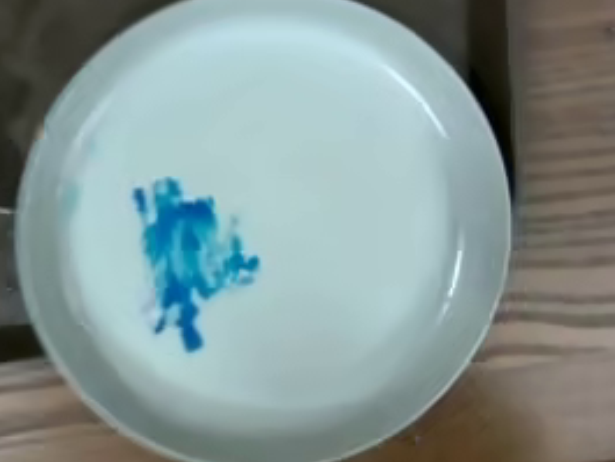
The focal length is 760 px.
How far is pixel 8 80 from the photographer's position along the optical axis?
27.9 centimetres

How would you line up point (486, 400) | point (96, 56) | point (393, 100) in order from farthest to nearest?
1. point (486, 400)
2. point (393, 100)
3. point (96, 56)

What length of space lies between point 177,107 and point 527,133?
0.141 m

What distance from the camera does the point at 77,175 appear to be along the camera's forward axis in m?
0.288

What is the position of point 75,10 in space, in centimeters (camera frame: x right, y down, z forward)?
(-8.8, -8.3, 27.6)

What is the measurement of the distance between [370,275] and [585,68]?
0.116 metres

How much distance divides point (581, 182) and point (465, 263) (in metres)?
0.060

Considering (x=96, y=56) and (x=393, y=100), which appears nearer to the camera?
(x=96, y=56)

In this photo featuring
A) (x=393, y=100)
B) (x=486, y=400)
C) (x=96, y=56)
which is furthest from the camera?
(x=486, y=400)

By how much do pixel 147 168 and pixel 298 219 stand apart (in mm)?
64

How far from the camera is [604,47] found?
1.037 ft

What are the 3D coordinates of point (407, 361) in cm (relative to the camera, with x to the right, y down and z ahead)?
(4.1, 5.5, 32.7)

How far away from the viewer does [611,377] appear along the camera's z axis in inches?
14.20

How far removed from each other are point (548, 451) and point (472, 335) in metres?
0.092

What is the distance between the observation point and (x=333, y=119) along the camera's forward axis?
303 millimetres

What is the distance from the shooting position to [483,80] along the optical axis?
31.0cm

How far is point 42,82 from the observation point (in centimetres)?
28.1

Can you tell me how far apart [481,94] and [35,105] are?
175 mm

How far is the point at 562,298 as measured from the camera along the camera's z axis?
345mm

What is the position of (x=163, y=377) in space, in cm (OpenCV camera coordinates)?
(-6.1, 6.2, 31.3)

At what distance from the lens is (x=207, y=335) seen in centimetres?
31.4

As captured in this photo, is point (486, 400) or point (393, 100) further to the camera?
point (486, 400)
